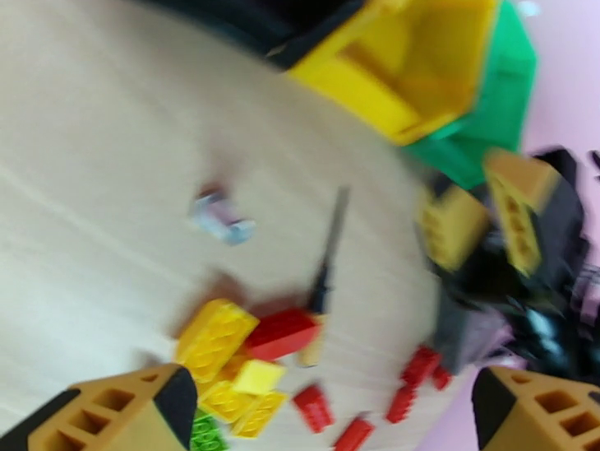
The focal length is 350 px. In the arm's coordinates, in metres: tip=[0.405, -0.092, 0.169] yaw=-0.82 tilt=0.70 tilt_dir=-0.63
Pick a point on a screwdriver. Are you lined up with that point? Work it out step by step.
Screwdriver: pixel (318, 299)
Going straight down, the gripper lands at: (175, 225)
Offset right in the image ≈ 0.105 m
Offset up in the image ≈ -0.088 m
Image right, in the arm's axes = (cos(yaw), sin(yaw)) = (cos(-0.82), sin(-0.82)) = (0.682, -0.731)
Image up, in the arm's axes = (-sin(yaw), cos(yaw)) = (0.731, 0.682)
Move = offset right × image right + offset up × image up = 0.105 × (0.682, -0.731) + (-0.088) × (0.731, 0.682) = (0.007, -0.137) m
New position = tip + move = (0.405, -0.092) + (0.007, -0.137) = (0.412, -0.229) m
Distance to move = √(0.007² + (-0.137)²) = 0.137 m
Lined up (within 0.02 m)? 0.137 ≥ 0.02, so no
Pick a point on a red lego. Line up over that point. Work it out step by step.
Red lego: pixel (282, 332)
Going straight down, the gripper lands at: (175, 225)
Offset right in the image ≈ 0.059 m
Offset up in the image ≈ -0.093 m
Image right, in the arm's axes = (cos(yaw), sin(yaw)) = (cos(-0.82), sin(-0.82)) = (0.682, -0.731)
Image up, in the arm's axes = (-sin(yaw), cos(yaw)) = (0.731, 0.682)
Move = offset right × image right + offset up × image up = 0.059 × (0.682, -0.731) + (-0.093) × (0.731, 0.682) = (-0.028, -0.107) m
New position = tip + move = (0.405, -0.092) + (-0.028, -0.107) = (0.377, -0.199) m
Distance to move = √((-0.028)² + (-0.107)²) = 0.111 m
Lined up before moving (within 0.02 m)? 0.111 ≥ 0.02, so no
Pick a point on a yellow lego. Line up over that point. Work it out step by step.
Yellow lego: pixel (268, 404)
Going straight down, the gripper lands at: (175, 225)
Offset right in the image ≈ 0.039 m
Offset up in the image ≈ -0.175 m
Image right, in the arm's axes = (cos(yaw), sin(yaw)) = (cos(-0.82), sin(-0.82)) = (0.682, -0.731)
Image up, in the arm's axes = (-sin(yaw), cos(yaw)) = (0.731, 0.682)
Move = offset right × image right + offset up × image up = 0.039 × (0.682, -0.731) + (-0.175) × (0.731, 0.682) = (-0.101, -0.148) m
New position = tip + move = (0.405, -0.092) + (-0.101, -0.148) = (0.304, -0.240) m
Distance to move = √((-0.101)² + (-0.148)²) = 0.179 m
Lined up before moving (within 0.02 m)? 0.179 ≥ 0.02, so no
